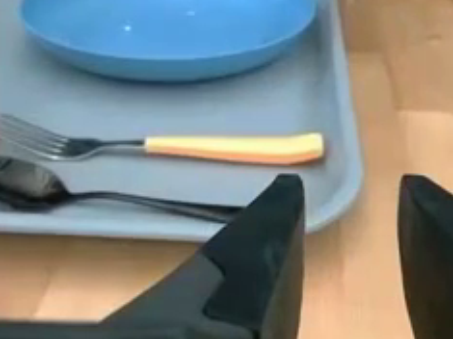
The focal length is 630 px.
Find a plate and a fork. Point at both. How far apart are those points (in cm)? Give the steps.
Plate: pixel (164, 20), depth: about 56.8 cm
Fork: pixel (301, 147), depth: about 38.2 cm
Offset in the image plane: about 15.7 cm
Depth offset = 56.8 - 38.2 = 18.6 cm
Distance = sqrt(offset in the image plane^2 + depth offset^2) = sqrt(15.7^2 + 18.6^2) = 24.3 cm
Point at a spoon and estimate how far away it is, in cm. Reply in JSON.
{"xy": [14, 182], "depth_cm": 33.8}
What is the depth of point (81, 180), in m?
0.363
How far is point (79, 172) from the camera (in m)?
0.369
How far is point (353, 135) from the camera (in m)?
0.376
